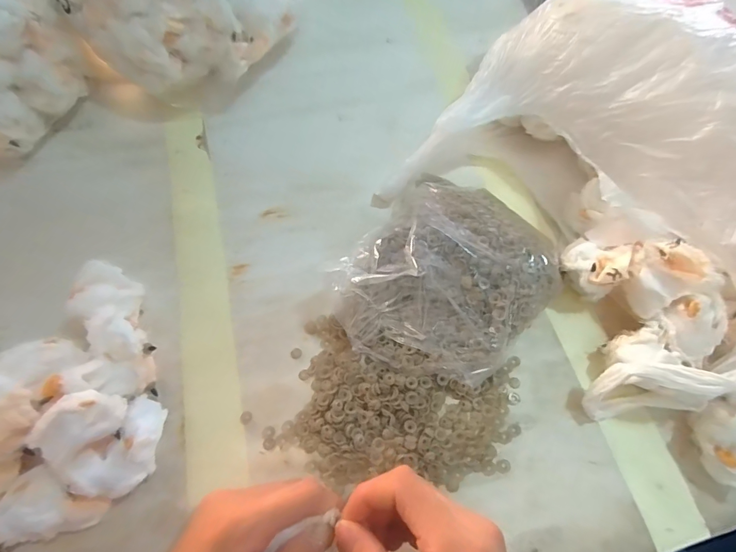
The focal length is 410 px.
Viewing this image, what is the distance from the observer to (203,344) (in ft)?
1.12

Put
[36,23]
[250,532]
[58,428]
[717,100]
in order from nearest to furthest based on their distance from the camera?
[250,532]
[58,428]
[717,100]
[36,23]

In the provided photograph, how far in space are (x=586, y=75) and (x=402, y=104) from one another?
20.0 centimetres

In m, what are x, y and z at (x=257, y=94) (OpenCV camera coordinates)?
(-0.127, -0.209, 0.471)

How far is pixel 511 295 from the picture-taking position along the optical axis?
0.32 m

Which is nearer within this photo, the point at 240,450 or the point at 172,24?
the point at 240,450

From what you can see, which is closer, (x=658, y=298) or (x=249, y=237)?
(x=658, y=298)

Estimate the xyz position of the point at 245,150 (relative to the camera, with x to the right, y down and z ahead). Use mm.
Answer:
(-133, -136, 444)

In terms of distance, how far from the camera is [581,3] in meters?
0.37

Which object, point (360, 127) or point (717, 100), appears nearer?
point (717, 100)

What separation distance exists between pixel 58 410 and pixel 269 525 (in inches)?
5.89

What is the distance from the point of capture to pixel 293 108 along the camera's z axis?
18.40 inches

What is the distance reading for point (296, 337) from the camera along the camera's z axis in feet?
1.14

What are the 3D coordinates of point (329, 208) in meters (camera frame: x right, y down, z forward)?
(-0.039, -0.069, 0.419)

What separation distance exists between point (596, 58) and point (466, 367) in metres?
0.28

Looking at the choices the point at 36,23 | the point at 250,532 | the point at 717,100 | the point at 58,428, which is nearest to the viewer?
the point at 250,532

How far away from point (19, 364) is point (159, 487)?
0.424 ft

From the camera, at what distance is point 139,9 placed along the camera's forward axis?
391 millimetres

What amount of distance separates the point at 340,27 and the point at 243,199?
0.903 feet

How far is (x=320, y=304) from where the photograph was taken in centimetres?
35.8

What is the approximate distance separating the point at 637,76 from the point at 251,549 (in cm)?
43.2

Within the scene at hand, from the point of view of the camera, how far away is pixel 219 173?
430 millimetres

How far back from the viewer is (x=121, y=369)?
1.004 ft
